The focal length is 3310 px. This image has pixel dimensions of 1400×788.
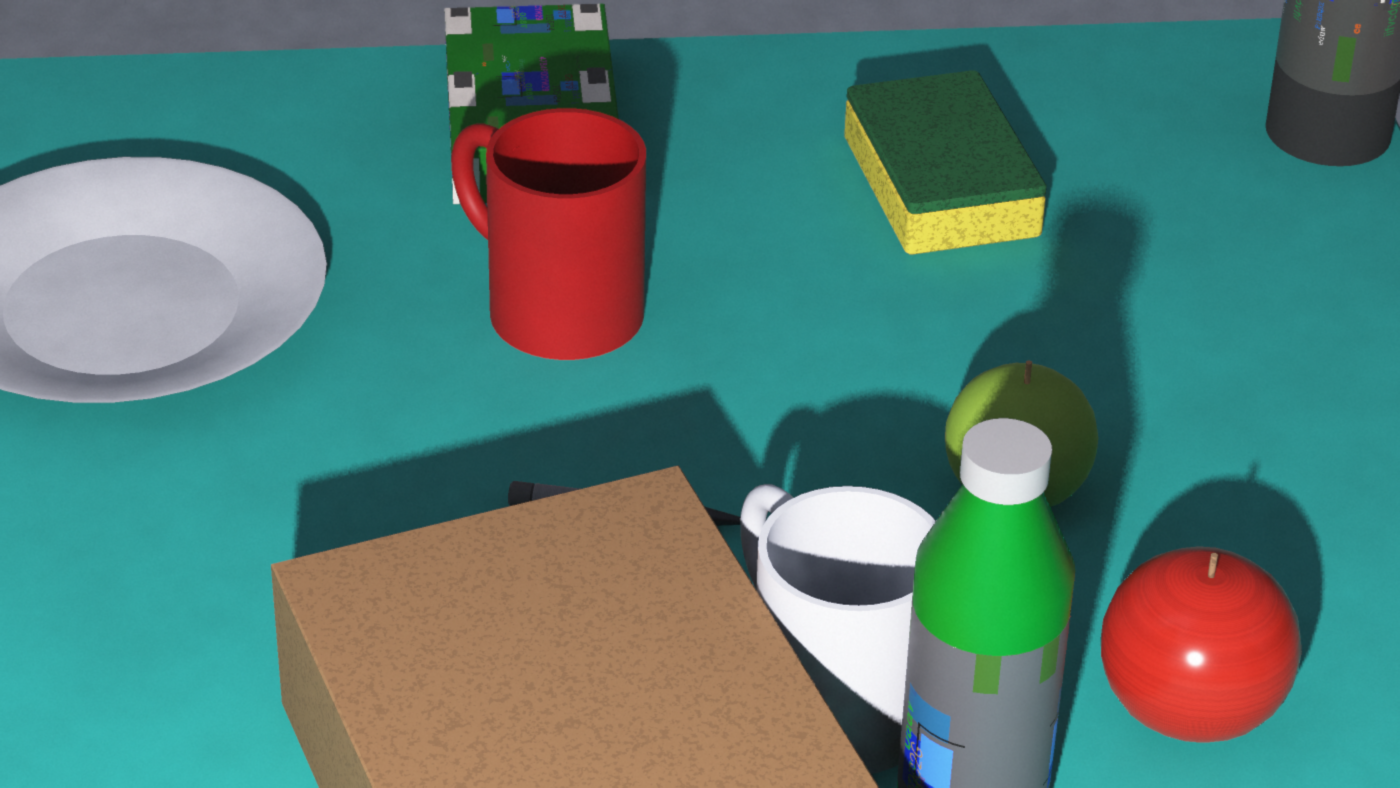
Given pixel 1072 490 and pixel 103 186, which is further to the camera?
pixel 103 186

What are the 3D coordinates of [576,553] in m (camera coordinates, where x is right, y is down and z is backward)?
(-0.046, 0.059, -1.223)

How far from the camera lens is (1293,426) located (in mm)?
1407

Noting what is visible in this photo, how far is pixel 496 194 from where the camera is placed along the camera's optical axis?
4.587 feet

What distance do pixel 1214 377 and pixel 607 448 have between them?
0.878ft

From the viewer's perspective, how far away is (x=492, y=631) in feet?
3.901

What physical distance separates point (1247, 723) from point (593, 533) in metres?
0.253

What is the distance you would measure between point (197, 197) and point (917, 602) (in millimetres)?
491

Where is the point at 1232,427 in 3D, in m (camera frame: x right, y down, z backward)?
(0.226, 0.014, -1.405)

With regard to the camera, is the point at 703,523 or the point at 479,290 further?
the point at 479,290

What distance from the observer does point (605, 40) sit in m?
1.579

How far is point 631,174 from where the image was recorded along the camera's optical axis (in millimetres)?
1394

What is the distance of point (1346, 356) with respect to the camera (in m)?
1.446

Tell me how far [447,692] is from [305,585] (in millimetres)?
78

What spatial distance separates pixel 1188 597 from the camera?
1.218 meters

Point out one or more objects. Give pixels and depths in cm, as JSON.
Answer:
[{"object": "bottle", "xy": [988, 623], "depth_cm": 112.8}]

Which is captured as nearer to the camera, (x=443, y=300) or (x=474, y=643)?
(x=474, y=643)

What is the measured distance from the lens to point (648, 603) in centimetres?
120.3
